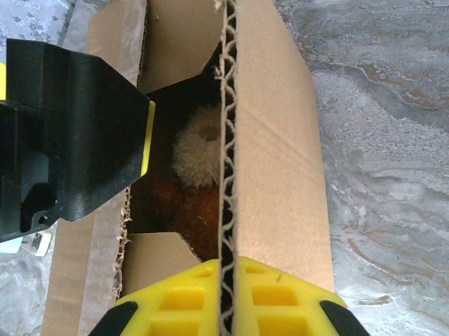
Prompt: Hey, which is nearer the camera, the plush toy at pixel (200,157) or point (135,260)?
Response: point (135,260)

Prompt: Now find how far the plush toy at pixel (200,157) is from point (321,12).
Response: about 23.4 cm

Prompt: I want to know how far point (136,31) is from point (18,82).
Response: about 10.2 cm

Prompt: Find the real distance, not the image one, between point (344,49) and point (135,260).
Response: about 28.3 cm

